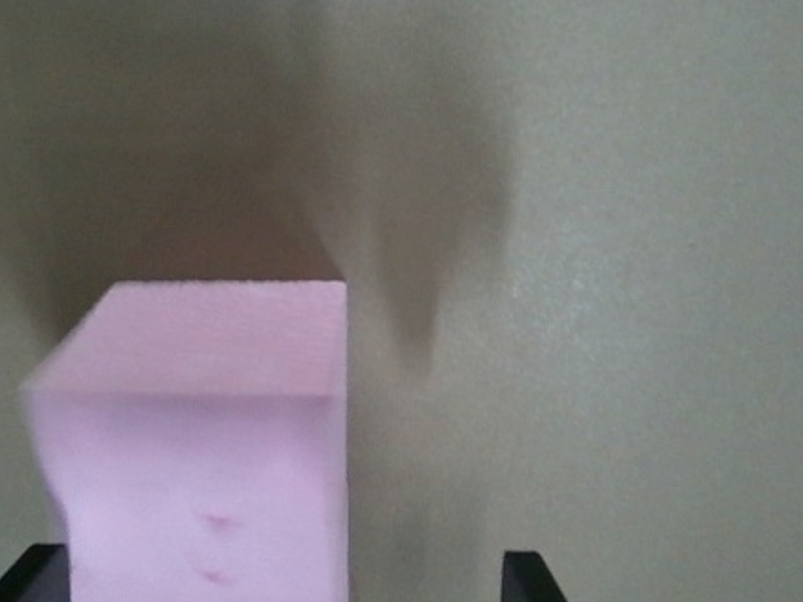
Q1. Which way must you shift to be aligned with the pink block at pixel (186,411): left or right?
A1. left

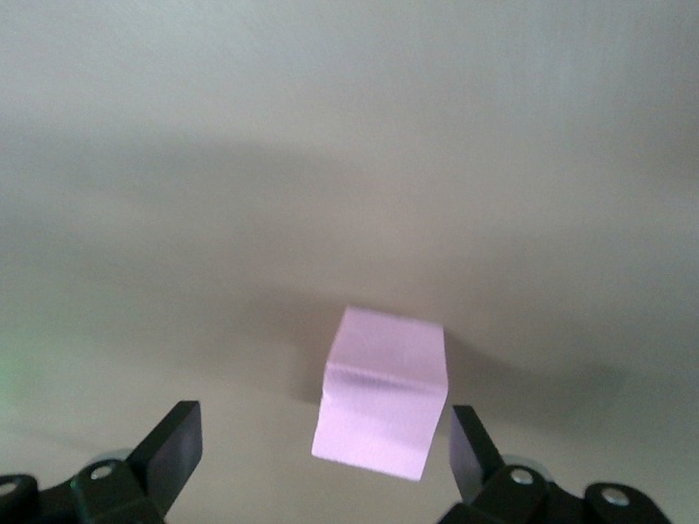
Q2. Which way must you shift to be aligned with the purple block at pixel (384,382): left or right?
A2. right

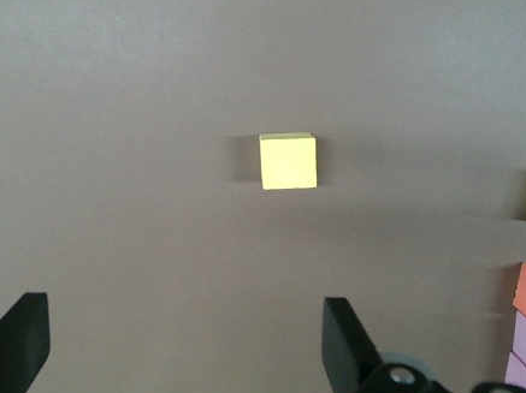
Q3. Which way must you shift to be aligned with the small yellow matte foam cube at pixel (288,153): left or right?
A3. right

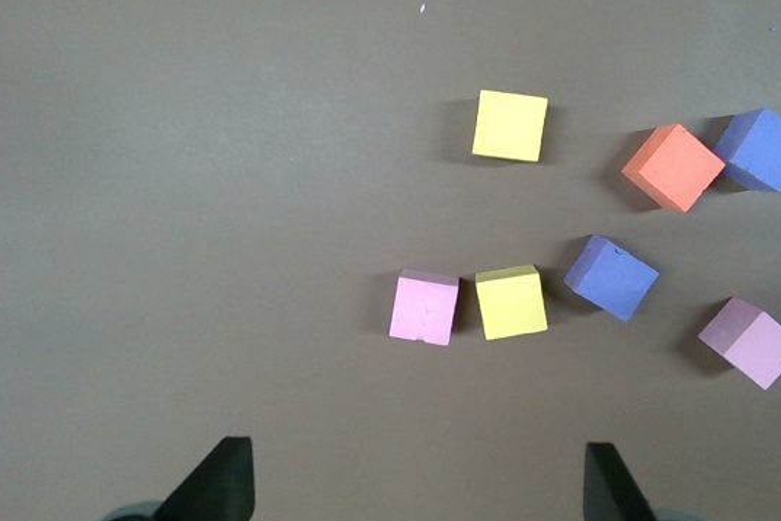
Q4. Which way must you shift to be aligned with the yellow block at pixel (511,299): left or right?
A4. right

